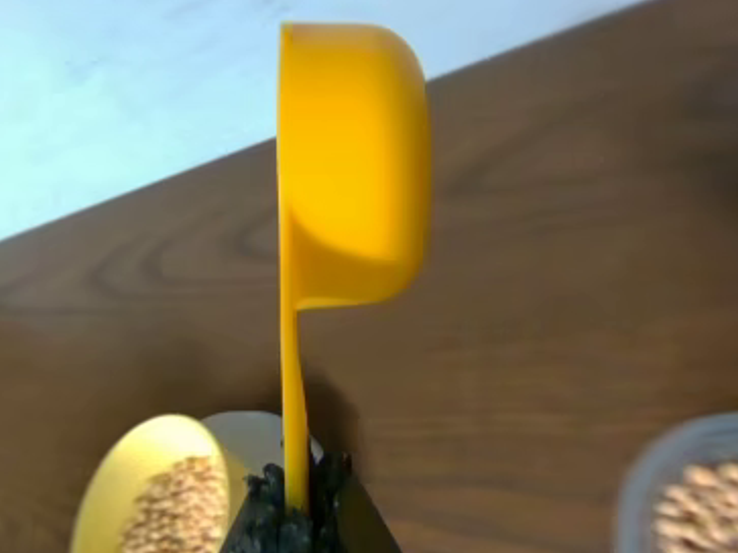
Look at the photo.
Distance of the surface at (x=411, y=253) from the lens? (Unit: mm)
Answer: 122 mm
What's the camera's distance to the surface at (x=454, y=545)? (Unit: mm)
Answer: 331 mm
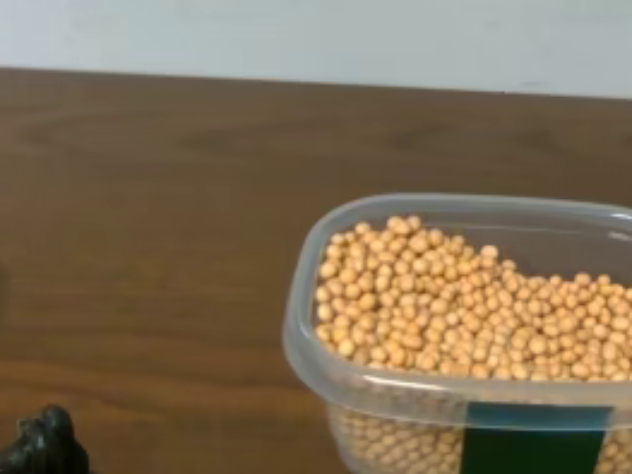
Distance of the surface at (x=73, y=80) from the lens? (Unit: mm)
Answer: 633 mm
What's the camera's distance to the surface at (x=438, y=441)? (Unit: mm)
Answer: 262 mm
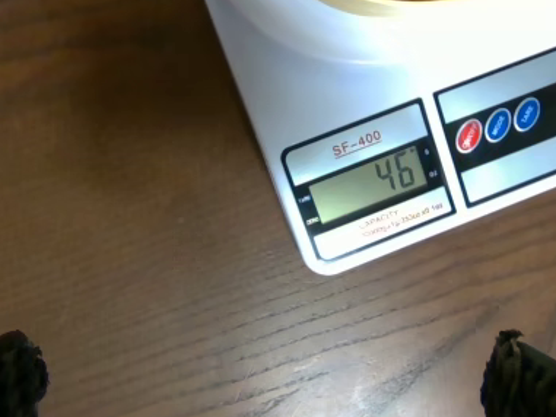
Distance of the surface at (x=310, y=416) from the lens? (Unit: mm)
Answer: 235 mm
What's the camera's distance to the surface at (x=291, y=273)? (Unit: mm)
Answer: 232 mm
